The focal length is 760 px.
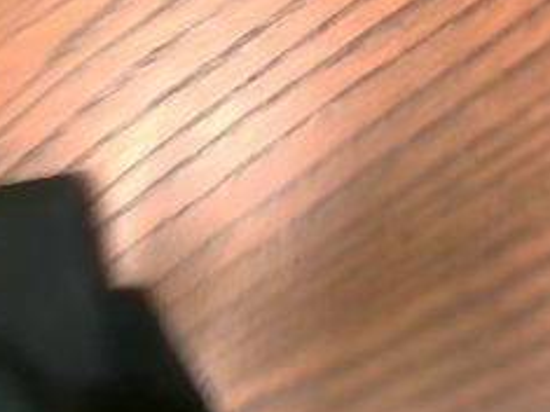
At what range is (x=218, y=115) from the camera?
8.68 inches

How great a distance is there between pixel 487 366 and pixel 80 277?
11.8cm

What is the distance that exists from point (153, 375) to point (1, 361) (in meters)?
0.048

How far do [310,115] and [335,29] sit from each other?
0.083 ft

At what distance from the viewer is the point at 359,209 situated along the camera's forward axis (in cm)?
22.1

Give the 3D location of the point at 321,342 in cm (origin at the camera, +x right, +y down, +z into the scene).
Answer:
(1.2, 3.9, 22.3)

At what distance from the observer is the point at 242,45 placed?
21.9cm

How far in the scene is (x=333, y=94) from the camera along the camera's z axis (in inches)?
8.65

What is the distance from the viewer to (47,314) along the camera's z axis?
225mm

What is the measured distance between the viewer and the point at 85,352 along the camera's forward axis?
0.225 m

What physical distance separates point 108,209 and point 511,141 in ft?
0.376

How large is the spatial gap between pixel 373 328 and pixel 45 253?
9.8 cm

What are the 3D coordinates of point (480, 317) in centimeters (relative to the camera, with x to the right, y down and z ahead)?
(5.5, 3.0, 22.2)

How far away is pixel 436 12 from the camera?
0.715 feet

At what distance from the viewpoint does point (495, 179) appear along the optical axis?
22.0 centimetres

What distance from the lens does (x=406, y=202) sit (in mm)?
221

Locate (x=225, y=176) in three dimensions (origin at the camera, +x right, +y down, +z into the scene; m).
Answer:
(-0.015, -0.009, 0.221)

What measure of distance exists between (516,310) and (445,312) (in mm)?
18
